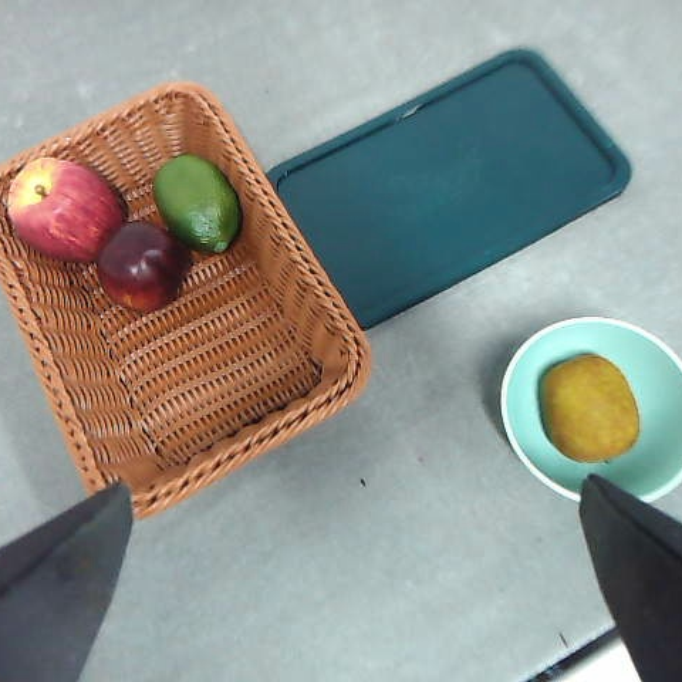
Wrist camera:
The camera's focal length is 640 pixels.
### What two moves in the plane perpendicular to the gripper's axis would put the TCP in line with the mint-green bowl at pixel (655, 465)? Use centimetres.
In the gripper frame, pointing the fingers straight at the mint-green bowl at pixel (655, 465) calls for a shift of 18.7 cm to the right and 14.7 cm down.

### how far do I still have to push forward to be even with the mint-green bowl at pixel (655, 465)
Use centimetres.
Still 25.3 cm.

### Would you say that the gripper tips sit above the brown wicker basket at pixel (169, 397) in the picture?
No.

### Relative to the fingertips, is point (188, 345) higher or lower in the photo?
In the photo, point (188, 345) appears higher than the fingertips.

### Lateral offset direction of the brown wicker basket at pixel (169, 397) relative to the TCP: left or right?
Looks like left.

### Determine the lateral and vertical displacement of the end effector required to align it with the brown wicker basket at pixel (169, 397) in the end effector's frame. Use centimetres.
The sideways and vertical offset from the gripper's axis to the brown wicker basket at pixel (169, 397) is 13.9 cm to the left and 13.1 cm down.

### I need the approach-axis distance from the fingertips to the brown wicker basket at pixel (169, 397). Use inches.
Roughly 12.6 in.

